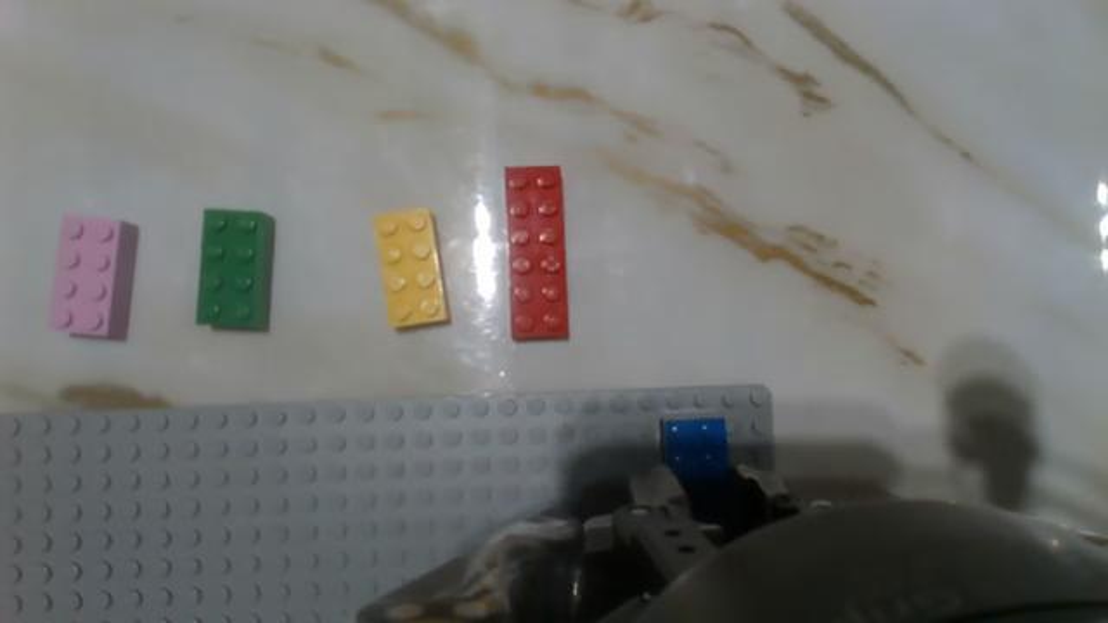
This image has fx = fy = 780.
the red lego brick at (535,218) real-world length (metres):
0.049
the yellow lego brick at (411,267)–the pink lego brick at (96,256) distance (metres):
0.084
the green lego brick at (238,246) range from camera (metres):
0.215
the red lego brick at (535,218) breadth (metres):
0.015
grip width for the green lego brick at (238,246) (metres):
0.018
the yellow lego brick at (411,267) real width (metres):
0.016
